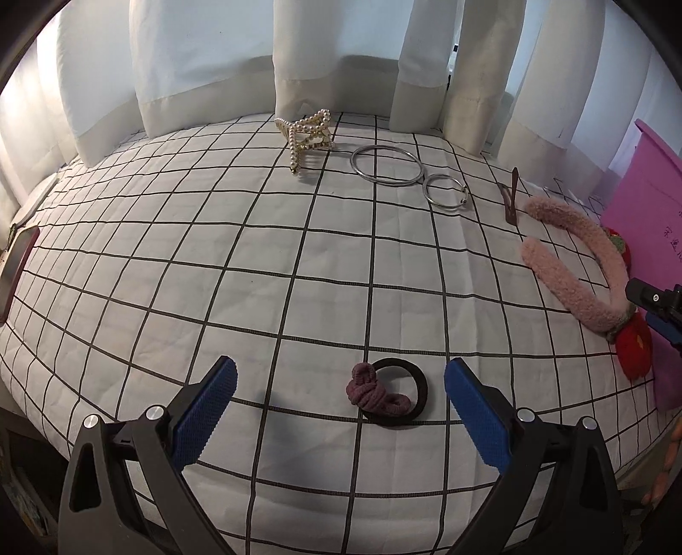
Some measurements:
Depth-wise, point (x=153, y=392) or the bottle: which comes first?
no bottle in this image
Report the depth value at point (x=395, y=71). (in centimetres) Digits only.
24.5
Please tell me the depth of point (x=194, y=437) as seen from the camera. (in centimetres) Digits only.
6.5
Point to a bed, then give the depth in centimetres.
not visible
